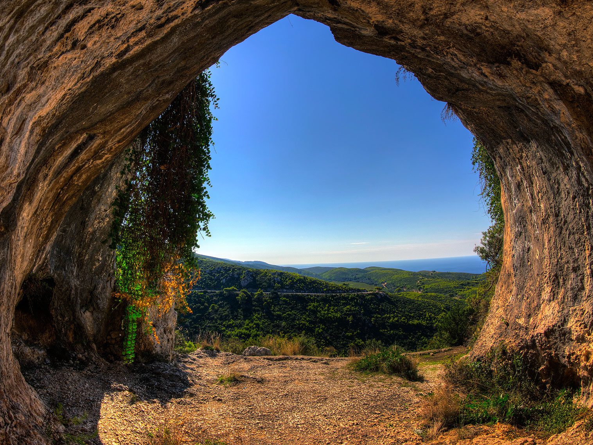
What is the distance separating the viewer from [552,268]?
17.4 feet

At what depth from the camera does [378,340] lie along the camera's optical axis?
20.1 metres

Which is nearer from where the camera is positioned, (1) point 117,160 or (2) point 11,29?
(2) point 11,29

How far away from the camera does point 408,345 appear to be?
65.1ft

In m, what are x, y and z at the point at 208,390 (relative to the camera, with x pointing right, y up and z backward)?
(-1.78, -3.35, -6.39)

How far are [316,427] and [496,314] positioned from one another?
402 centimetres

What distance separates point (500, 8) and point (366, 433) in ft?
18.2

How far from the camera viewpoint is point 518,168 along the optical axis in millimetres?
5954

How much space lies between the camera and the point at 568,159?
474cm

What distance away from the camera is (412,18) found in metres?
3.92

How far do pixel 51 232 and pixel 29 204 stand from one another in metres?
1.61

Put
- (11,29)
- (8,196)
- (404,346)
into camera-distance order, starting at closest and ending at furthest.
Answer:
(11,29) < (8,196) < (404,346)

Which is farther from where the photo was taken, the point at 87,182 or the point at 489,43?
the point at 87,182

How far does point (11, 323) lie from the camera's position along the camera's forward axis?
3366 millimetres

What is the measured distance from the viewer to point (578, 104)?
4004mm

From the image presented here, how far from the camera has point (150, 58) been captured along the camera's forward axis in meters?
3.45

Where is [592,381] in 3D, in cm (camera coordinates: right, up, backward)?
(369, -201, -449)

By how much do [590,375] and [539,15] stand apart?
432 cm

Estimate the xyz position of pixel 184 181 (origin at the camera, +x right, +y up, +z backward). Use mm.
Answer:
(-2135, 778, -6030)

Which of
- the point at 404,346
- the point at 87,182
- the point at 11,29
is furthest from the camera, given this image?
the point at 404,346

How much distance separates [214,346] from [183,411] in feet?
22.6

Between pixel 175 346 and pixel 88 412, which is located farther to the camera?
pixel 175 346

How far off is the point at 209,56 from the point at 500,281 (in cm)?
674
